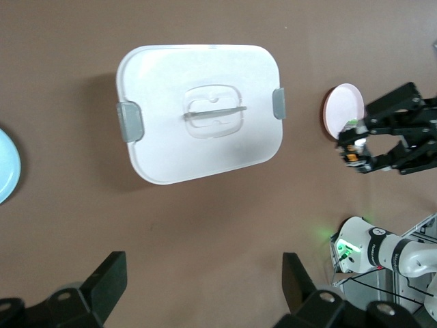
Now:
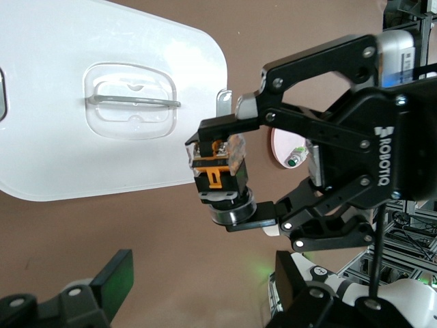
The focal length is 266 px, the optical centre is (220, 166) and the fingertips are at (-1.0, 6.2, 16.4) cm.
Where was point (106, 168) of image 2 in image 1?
[201, 159]
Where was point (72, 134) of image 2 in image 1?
[179, 139]
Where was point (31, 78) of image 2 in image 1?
[153, 109]
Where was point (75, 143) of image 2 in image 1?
[181, 145]
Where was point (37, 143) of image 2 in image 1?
[161, 148]
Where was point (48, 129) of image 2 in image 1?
[166, 138]
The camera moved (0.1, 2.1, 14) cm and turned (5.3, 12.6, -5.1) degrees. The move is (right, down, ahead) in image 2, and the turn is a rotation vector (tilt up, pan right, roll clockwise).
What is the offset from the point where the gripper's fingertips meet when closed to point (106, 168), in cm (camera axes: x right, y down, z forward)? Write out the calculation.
Match in image 1: (201, 159)
Lens distortion: small
With the camera's turn undone = (201, 159) rotated by (-5.3, -12.6, 5.1) degrees = (140, 179)
Disparity in x = 140 - 106 = 34 px
Pixels from centre = 140 - 220 = -80 px
Depth = (focal length × move right - pixels from centre × move ahead) / disparity = (266 × 0.1 - (-80) × 14) / 34 = (26.6 - (-1120)) / 34 = 1146.6 / 34 = 33.7 cm
Right of the camera = (x - centre x) × depth / focal length = (106 - 220) × 33.7 / 266 = -14.4 cm
Down from the camera = (y - centre y) × depth / focal length = (168 - 166) × 33.7 / 266 = 0.3 cm
Offset = (right, down, depth) - fingertips = (-14.4, 0.3, 33.7) - (-1.0, 6.2, 16.4) = (-13.4, -5.9, 17.3) cm
Between the fingers? no
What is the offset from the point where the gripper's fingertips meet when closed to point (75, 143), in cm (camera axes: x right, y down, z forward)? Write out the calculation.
Match in image 1: (181, 145)
Lens distortion: small
With the camera's turn undone = (181, 145) rotated by (-5.3, -12.6, 5.1) degrees = (120, 163)
Disparity in x = 120 - 75 = 45 px
Pixels from centre = 120 - 220 = -100 px
Depth = (focal length × move right - pixels from centre × move ahead) / disparity = (266 × 0.1 - (-100) × 14) / 45 = (26.6 - (-1400)) / 45 = 1426.6 / 45 = 31.7 cm
Right of the camera ≈ -17.5 cm
Down from the camera ≈ -2.8 cm
Offset = (right, down, depth) - fingertips = (-17.5, -2.8, 31.7) - (-1.0, 6.2, 16.4) = (-16.5, -9.0, 15.3) cm
Between the fingers? no
